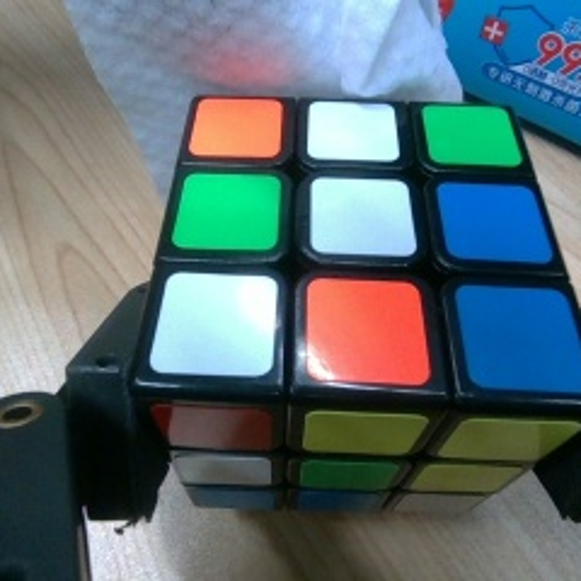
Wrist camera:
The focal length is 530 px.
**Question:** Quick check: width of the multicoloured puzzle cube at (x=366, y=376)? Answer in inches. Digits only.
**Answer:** 2.0

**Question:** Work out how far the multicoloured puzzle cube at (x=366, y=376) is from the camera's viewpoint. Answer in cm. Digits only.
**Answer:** 5.5

